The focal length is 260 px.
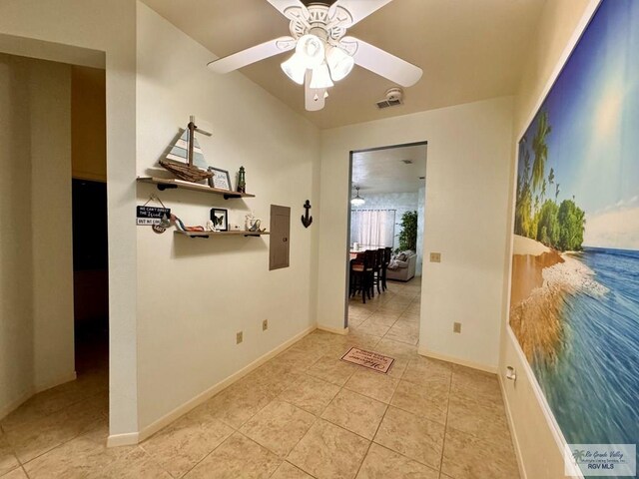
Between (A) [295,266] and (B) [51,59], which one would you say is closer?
(B) [51,59]

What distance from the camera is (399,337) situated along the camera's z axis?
3.27 metres

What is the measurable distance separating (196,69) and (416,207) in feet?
23.4

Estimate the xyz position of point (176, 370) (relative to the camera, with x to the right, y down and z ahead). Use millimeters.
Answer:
(-1014, 929, 1805)

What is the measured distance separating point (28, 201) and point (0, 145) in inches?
15.8

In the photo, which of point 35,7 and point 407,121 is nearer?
point 35,7

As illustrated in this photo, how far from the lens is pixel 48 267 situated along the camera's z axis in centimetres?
204

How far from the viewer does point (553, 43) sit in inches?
49.7

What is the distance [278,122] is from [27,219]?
218 centimetres

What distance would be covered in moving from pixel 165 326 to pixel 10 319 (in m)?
1.16

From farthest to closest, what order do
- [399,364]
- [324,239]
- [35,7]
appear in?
[324,239], [399,364], [35,7]

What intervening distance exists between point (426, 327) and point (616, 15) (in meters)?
2.67

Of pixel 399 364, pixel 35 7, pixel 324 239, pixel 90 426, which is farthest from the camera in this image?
pixel 324 239

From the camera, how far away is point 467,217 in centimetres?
260

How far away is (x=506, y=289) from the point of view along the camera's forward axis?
7.40ft

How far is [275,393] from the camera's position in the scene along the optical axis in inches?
83.8

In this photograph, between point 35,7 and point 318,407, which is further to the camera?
point 318,407

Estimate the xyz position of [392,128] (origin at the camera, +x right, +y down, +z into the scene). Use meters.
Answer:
(0.85, -1.28, 2.94)

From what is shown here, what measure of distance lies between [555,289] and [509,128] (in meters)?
1.98

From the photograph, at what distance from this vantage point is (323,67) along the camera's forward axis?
125cm

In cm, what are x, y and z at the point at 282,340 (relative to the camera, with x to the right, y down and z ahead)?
(-42, 113, 284)

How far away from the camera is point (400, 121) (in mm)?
2893

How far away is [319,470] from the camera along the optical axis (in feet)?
4.80
